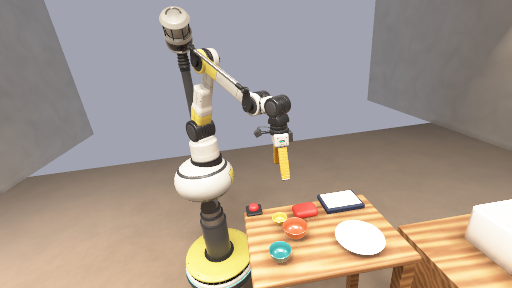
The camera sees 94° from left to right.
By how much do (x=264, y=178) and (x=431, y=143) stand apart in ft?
8.125

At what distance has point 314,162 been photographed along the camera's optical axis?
10.504ft

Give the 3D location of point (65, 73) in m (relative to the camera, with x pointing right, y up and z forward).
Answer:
(-3.826, 1.416, 4.794)

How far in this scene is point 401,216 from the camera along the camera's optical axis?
83.24 inches

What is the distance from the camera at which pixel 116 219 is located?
2.459 m

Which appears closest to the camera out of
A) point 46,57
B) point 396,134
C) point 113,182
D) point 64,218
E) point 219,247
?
point 219,247

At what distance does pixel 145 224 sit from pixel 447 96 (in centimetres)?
461.7

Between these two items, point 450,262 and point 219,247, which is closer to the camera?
point 450,262

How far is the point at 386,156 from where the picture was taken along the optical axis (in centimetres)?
316.8

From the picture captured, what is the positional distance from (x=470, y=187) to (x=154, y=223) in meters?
3.171

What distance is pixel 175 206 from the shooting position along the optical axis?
257.2 cm

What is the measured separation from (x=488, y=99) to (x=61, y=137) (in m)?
6.854

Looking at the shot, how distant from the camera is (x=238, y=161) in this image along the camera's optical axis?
3.448 m

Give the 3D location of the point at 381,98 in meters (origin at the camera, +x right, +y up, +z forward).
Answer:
(2.855, 1.035, 5.431)

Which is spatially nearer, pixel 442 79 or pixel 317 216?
pixel 317 216

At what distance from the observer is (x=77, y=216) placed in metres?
2.572

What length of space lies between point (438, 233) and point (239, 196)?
1.864 m

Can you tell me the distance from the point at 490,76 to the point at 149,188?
15.159 feet

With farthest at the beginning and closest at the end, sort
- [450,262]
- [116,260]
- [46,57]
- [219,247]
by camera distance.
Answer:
1. [46,57]
2. [116,260]
3. [219,247]
4. [450,262]

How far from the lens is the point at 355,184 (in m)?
2.637

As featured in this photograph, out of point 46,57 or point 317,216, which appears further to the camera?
point 46,57

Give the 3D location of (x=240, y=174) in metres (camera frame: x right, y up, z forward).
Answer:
(-0.201, -0.395, 3.088)

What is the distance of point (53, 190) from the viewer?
3163 mm
